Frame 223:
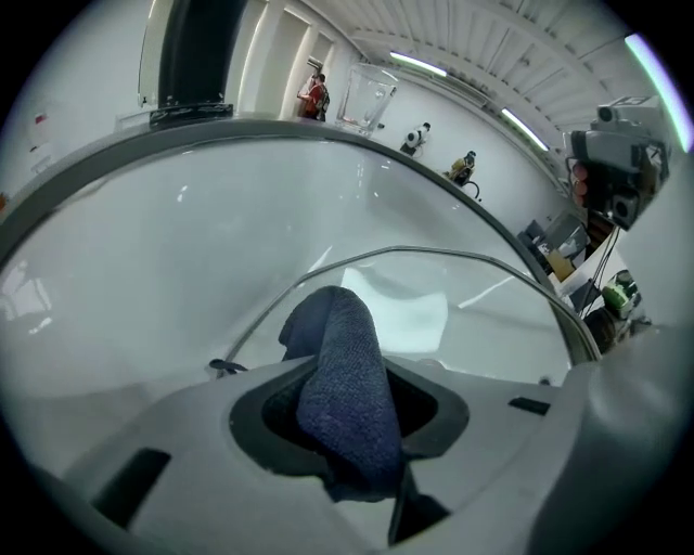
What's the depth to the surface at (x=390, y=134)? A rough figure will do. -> 332 cm.
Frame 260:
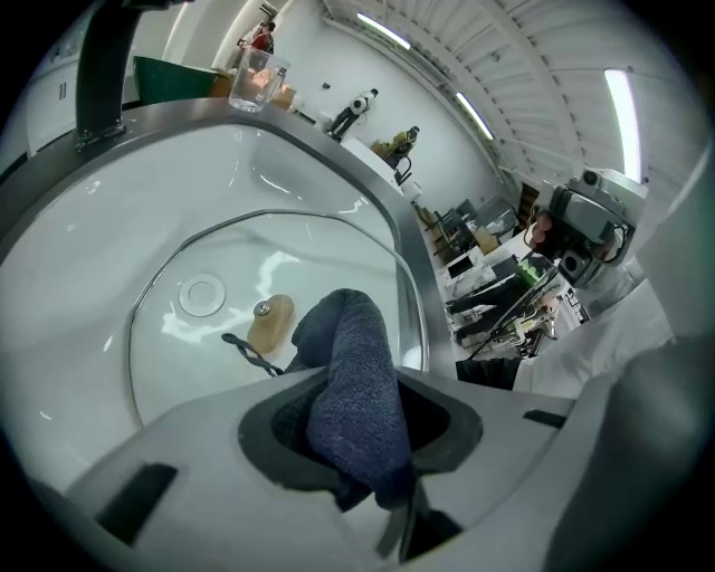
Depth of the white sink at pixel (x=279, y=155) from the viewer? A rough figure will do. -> 21 cm.
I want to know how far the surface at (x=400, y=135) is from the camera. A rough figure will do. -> 258 cm.
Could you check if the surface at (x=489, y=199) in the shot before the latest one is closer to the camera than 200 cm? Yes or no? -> No.
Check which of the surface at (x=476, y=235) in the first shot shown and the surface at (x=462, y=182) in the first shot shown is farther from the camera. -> The surface at (x=462, y=182) in the first shot shown.
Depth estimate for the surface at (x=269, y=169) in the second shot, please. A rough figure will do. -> 22 cm.
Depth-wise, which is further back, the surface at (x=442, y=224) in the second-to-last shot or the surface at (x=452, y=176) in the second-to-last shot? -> The surface at (x=452, y=176) in the second-to-last shot.
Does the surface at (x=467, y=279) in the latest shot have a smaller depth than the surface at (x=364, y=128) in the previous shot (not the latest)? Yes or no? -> No.
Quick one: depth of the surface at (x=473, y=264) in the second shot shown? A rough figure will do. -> 219 cm.
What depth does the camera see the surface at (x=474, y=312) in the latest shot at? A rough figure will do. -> 215 cm.
